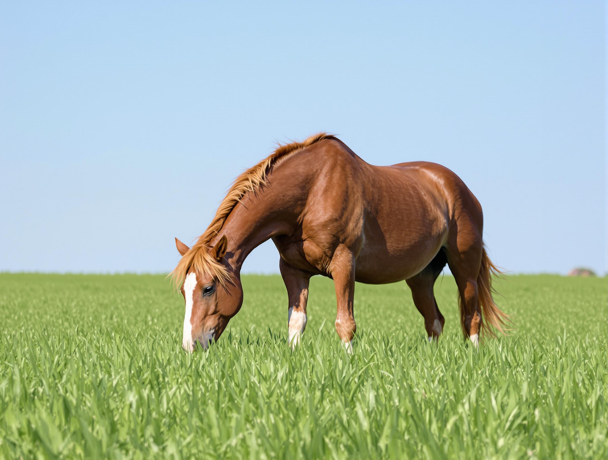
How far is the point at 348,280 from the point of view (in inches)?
410

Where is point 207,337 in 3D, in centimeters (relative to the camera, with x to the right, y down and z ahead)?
(-90, 100, 994)

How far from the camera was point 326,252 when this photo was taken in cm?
1055

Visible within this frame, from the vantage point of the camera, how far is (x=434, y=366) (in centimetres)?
852

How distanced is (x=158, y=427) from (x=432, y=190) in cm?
843

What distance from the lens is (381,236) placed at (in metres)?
11.5

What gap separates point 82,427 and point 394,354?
490cm

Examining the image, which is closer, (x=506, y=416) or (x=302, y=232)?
(x=506, y=416)

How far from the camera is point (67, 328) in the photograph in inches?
650

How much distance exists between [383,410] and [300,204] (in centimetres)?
482

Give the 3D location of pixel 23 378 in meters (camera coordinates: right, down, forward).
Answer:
(-1.97, 1.05, 7.52)

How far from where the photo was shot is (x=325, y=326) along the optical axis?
17187 mm

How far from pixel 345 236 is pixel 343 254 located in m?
0.19

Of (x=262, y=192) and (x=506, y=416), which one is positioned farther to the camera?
(x=262, y=192)

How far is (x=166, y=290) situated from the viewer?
128 feet

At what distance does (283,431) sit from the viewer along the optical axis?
17.8 feet

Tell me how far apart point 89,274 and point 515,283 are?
27746 millimetres

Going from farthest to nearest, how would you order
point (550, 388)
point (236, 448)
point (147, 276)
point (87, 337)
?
1. point (147, 276)
2. point (87, 337)
3. point (550, 388)
4. point (236, 448)

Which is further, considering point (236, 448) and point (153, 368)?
point (153, 368)

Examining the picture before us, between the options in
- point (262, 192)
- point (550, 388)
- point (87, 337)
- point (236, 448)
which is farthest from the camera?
point (87, 337)

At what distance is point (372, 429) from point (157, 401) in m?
1.62

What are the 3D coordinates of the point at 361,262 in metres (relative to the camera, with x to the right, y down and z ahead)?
(0.62, 0.34, 11.45)

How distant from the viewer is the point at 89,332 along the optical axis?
44.2 feet
